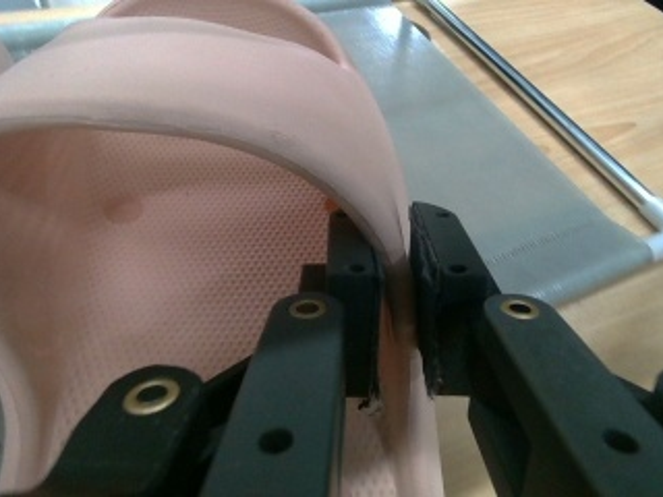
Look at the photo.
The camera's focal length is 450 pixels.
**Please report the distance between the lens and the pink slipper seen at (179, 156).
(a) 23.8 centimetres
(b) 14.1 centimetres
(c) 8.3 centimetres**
(b)

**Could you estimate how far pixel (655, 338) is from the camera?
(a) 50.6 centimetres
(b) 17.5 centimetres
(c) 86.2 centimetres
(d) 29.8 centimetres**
(b)

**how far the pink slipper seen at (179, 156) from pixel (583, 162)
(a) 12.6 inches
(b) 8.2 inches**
(b)

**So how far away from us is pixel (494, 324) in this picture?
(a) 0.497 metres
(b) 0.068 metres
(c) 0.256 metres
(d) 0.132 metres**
(b)

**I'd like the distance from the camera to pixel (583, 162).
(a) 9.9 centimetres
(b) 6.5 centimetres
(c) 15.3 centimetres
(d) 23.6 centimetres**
(d)

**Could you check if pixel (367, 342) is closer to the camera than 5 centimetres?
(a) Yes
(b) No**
(b)

